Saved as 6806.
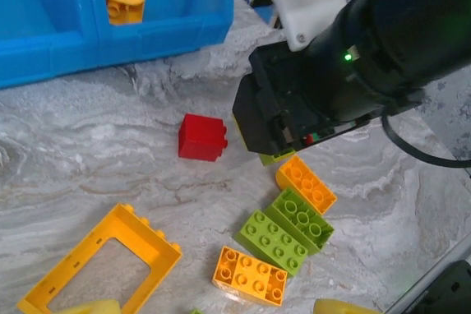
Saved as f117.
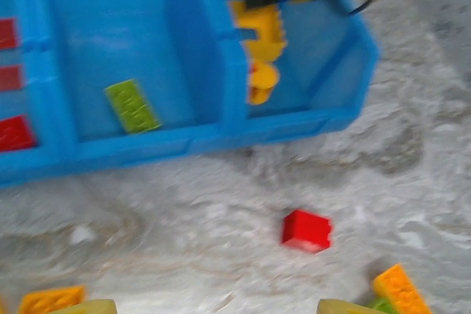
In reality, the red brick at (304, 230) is 0.047 m wide.
